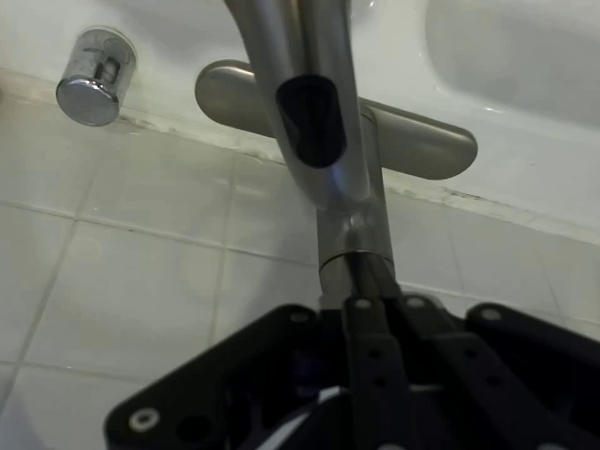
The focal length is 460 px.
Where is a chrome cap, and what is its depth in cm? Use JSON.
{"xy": [96, 75], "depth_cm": 30.4}
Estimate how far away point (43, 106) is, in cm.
37.9
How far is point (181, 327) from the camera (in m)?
0.311
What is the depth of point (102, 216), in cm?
33.9
